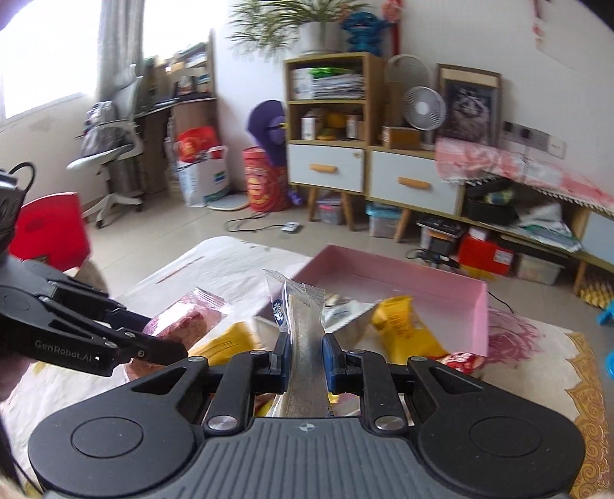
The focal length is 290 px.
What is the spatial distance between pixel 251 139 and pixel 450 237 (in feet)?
4.29

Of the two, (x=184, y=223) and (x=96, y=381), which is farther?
(x=184, y=223)

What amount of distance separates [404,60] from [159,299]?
1.29 m

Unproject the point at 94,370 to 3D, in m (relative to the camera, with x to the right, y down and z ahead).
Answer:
(-0.108, 0.050, 0.107)

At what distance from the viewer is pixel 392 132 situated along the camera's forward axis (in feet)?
3.18

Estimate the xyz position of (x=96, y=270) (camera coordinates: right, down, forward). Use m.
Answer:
(-0.472, -0.003, 0.505)

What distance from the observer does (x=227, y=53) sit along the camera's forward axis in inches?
55.41

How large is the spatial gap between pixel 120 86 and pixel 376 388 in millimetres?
2514

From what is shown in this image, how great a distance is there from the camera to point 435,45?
86.8 centimetres

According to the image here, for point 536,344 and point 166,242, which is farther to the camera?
point 166,242

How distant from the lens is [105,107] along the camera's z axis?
1.40 meters

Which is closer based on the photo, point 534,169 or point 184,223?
point 534,169

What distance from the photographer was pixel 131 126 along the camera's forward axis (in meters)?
1.51

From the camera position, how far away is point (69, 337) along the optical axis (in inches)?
3.83

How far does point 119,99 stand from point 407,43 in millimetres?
1965

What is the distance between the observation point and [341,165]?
114.1 cm

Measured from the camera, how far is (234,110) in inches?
63.17
